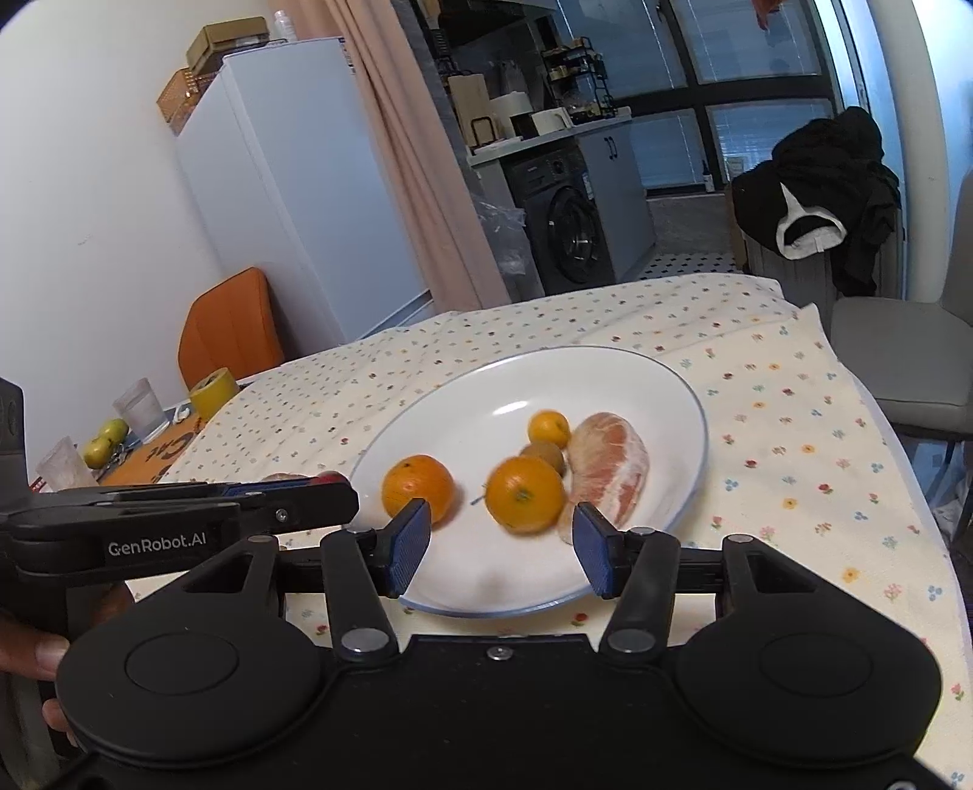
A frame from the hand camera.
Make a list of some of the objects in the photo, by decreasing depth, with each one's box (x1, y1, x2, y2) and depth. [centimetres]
- white cabinet: [577, 123, 656, 281], 214.3 cm
- black washing machine: [505, 141, 616, 295], 178.0 cm
- orange chair: [178, 267, 285, 388], 114.9 cm
- white cabinet: [176, 38, 431, 356], 89.0 cm
- green apple: [97, 418, 129, 445], 70.3 cm
- black jacket: [732, 107, 901, 296], 69.2 cm
- clear plastic cup: [114, 378, 169, 444], 62.5 cm
- yellow tape roll: [189, 368, 240, 422], 57.7 cm
- orange fruit: [527, 410, 570, 450], 26.8 cm
- orange fruit: [520, 441, 566, 476], 25.5 cm
- orange fruit: [381, 455, 456, 524], 24.7 cm
- peeled pomelo segment: [558, 413, 649, 544], 22.8 cm
- white plate: [351, 346, 707, 617], 22.6 cm
- orange fruit: [485, 456, 566, 535], 22.0 cm

